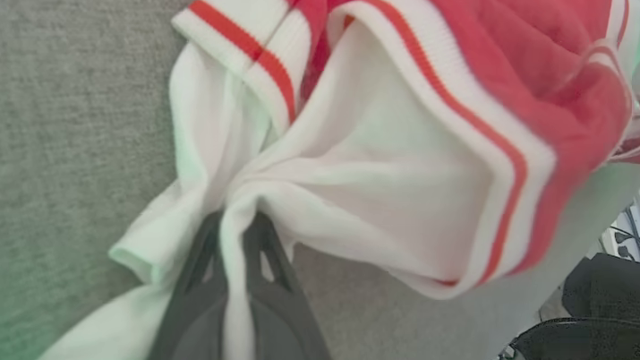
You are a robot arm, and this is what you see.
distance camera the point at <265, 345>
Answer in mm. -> approximately 68 mm
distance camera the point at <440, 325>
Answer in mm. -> approximately 191 mm
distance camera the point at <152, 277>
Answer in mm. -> approximately 82 mm
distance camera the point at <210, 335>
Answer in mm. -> approximately 67 mm
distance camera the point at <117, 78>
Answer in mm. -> approximately 85 mm
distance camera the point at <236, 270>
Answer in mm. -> approximately 76 mm
